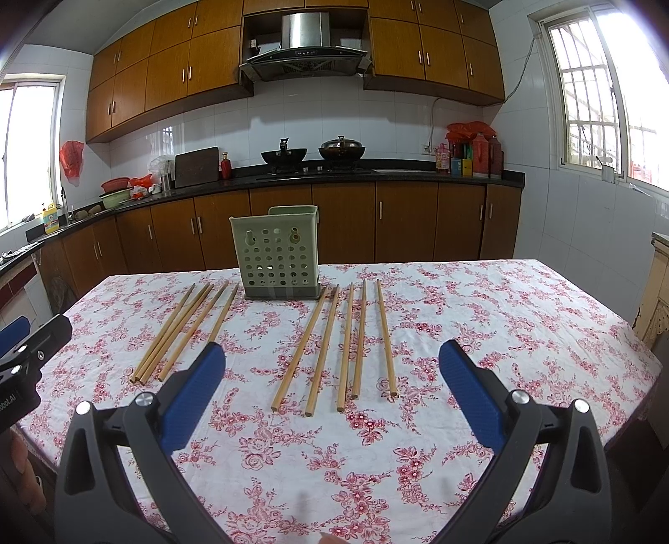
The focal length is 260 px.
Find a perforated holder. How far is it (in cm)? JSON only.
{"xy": [277, 244], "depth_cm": 37.9}
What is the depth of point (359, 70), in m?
1.507
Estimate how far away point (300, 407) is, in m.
0.224
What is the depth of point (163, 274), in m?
0.516
